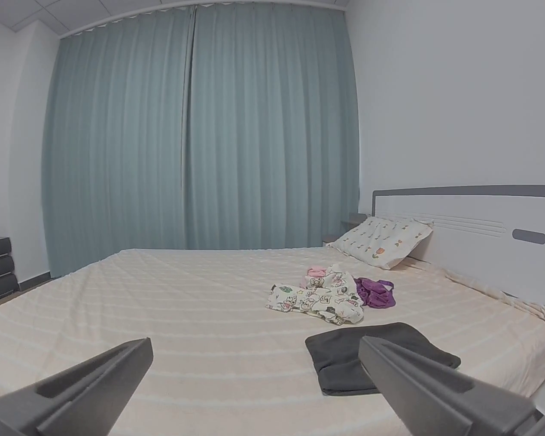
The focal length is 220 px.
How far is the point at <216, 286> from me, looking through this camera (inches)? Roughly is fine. The point at <216, 286> is at a depth of 36in.
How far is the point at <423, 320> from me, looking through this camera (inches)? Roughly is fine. The point at <423, 320> is at a depth of 24in.
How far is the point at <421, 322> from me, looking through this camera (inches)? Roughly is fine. The point at <421, 322> is at a depth of 23in.
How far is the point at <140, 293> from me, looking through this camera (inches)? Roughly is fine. The point at <140, 293> is at a depth of 31in.
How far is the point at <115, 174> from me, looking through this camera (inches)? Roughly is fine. The point at <115, 174> is at a depth of 71in.
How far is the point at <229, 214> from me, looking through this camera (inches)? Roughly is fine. The point at <229, 214> is at a depth of 77in.
